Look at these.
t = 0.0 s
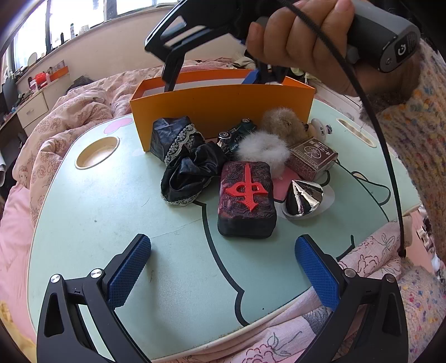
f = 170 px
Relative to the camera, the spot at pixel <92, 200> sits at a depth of 5 inches.
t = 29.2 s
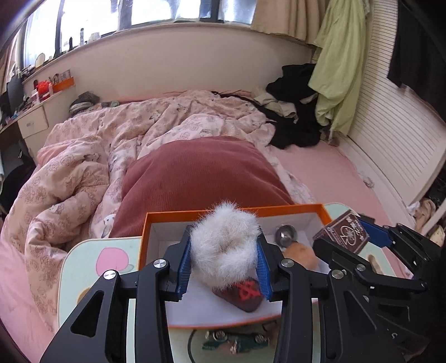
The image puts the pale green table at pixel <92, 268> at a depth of 7 inches.
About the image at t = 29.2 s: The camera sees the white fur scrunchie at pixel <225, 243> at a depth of 4 inches.
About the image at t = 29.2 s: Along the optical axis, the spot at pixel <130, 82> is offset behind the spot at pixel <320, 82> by 10 inches.
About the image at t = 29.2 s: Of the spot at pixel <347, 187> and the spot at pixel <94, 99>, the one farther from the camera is the spot at pixel <94, 99>.
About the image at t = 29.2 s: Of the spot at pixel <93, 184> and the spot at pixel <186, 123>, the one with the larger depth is the spot at pixel <186, 123>.
